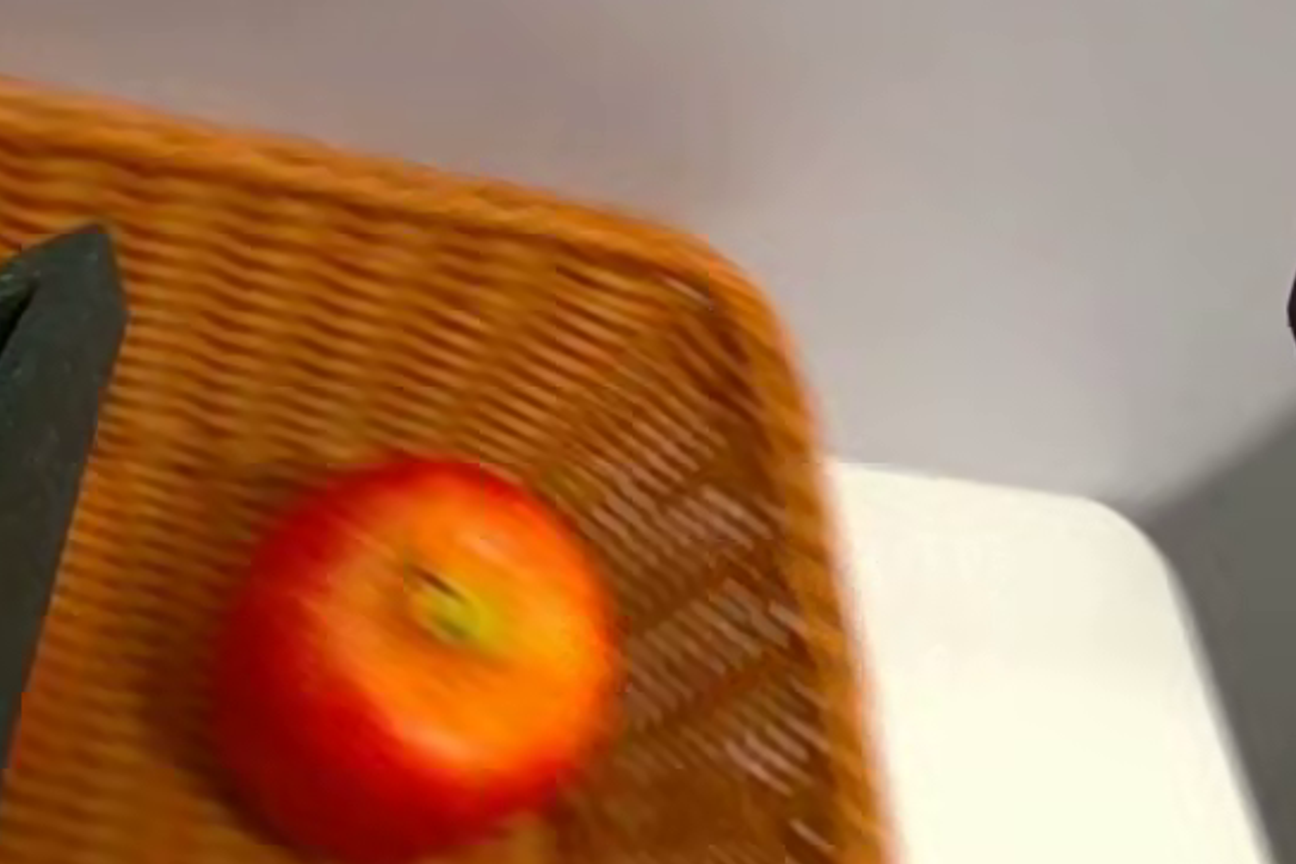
Q: What's the grasp width for the apple at (414, 655)? Round it. Don't use digits.
A: eight centimetres
